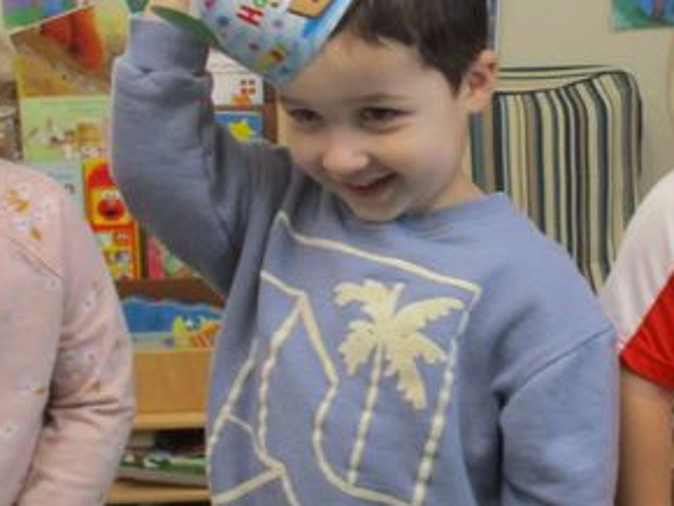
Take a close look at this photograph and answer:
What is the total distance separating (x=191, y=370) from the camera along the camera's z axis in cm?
253

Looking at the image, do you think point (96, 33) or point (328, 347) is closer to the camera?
point (328, 347)

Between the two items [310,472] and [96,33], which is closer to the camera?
[310,472]

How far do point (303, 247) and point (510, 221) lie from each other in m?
0.17

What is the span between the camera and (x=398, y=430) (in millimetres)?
974

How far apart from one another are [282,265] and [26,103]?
1701mm

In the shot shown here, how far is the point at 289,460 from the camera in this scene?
1011 millimetres

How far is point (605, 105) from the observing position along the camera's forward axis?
8.41 feet

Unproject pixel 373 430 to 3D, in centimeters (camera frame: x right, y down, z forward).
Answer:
(3, 14, 98)

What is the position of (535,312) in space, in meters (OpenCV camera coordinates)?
(0.15, 0.04, 0.96)

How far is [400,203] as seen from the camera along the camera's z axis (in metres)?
0.99

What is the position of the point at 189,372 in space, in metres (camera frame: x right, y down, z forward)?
(-0.29, 0.23, 2.53)

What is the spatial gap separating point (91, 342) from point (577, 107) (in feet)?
5.35

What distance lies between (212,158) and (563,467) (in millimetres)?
382

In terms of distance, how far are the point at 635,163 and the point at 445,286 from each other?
5.64ft

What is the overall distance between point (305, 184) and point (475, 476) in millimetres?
285

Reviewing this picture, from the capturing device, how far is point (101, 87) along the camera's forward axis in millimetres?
2614

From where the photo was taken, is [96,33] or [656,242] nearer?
[656,242]

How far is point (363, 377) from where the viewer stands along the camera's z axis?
98cm

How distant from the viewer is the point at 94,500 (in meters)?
1.14

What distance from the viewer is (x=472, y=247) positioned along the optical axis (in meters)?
0.98
